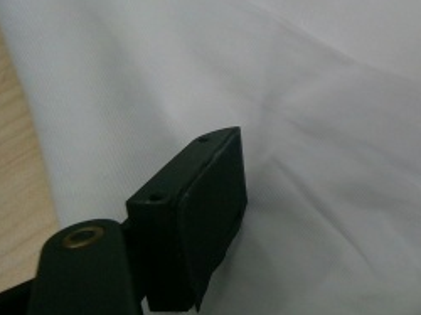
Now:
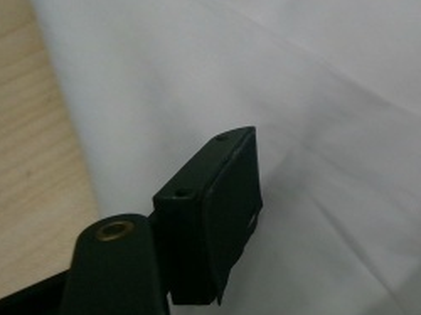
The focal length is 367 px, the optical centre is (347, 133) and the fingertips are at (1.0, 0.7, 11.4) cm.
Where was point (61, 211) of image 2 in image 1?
[14, 188]
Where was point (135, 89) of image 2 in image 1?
[95, 64]
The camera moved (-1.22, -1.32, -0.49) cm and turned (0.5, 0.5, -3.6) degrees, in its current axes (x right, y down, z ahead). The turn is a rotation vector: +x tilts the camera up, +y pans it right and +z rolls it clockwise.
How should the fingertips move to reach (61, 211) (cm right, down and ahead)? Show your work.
In image 1: (14, 188)
Lens distortion: small
Without the rotation = (14, 188) rotated by (-0.5, -0.5, 3.6) degrees = (5, 170)
Parallax in x = 5 - 61 = -56 px
Pixels from centre = 5 - 347 = -342 px
Depth = (focal length * move right - pixels from centre * move ahead) / parallax = (367 * (-1.22) - (-342) * (-0.49)) / (-56) = (-447.74 - 167.58) / (-56) = -615.32 / (-56) = 11.0 cm
Right of the camera = (x - centre x) * depth / focal length = (61 - 347) * 11.0 / 367 = -8.6 cm
Down from the camera = (y - centre y) * depth / focal length = (211 - 133) * 11.0 / 367 = 2.3 cm
Offset = (right, down, depth) - fingertips = (-8.6, 2.3, 11.0) - (1.0, 0.7, 11.4) = (-9.6, 1.6, -0.4) cm
Between the fingers? no
